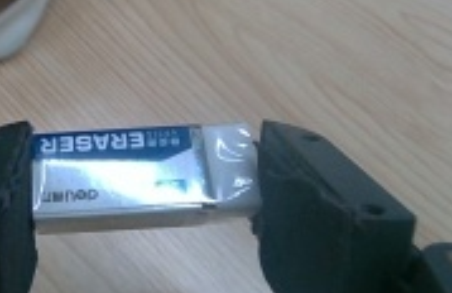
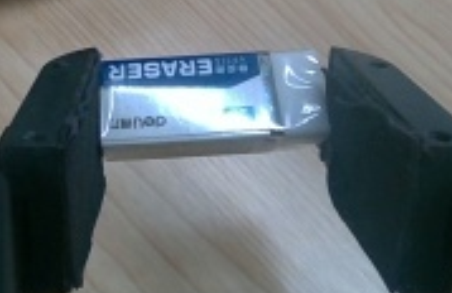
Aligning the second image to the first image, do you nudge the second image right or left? Left.
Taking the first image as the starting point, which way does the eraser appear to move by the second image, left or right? Right.
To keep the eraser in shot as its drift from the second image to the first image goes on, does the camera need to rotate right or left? Left.
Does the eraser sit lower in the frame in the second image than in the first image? No.
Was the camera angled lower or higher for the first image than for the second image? Higher.
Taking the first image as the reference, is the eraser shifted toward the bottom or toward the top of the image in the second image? Toward the top.
